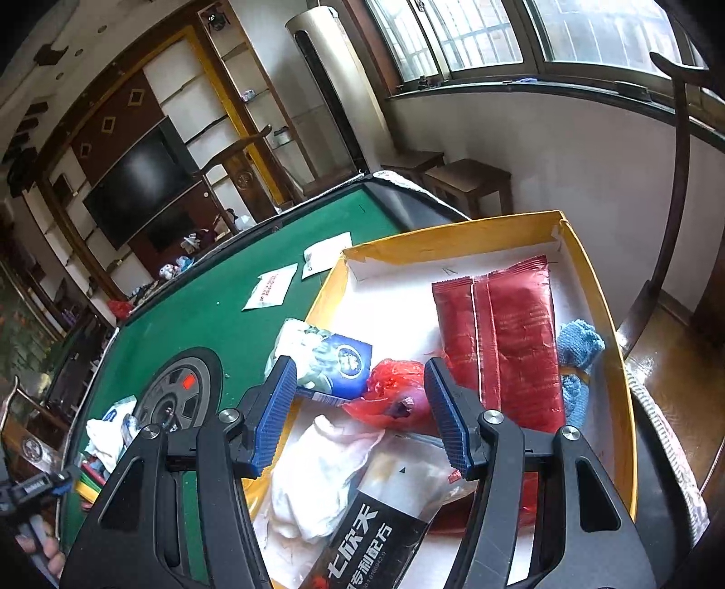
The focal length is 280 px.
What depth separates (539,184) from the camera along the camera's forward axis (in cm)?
86.4

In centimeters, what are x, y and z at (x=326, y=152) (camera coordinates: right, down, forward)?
(-26.2, -120.8, 211.5)

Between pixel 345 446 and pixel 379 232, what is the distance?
31.7 centimetres

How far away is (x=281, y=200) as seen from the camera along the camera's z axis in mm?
2188

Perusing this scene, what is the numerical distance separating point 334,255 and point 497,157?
107.5 centimetres

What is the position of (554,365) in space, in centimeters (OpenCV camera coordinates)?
(9.9, 3.5, 11.4)

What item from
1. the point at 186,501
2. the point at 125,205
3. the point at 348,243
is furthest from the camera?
the point at 125,205

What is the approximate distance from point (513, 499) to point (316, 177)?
2.427m

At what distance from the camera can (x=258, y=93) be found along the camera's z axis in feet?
5.513

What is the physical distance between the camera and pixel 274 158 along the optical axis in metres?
2.011

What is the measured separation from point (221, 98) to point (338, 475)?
8.300 ft

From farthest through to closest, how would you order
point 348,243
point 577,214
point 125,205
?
1. point 125,205
2. point 577,214
3. point 348,243

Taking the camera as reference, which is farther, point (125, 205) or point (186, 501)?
point (125, 205)

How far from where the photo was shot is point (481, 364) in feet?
0.454

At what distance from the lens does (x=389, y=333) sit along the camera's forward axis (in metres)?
0.245

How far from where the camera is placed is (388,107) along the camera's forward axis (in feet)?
5.700

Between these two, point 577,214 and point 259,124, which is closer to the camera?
point 577,214

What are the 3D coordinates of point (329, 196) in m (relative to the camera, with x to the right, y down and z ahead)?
(-0.064, -0.224, 0.594)

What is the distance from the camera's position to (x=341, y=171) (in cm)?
210.3

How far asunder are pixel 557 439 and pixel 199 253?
8.552 ft

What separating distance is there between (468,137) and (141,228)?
2755 millimetres

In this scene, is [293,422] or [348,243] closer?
[293,422]

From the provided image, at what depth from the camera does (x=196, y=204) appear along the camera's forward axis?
214.4 centimetres
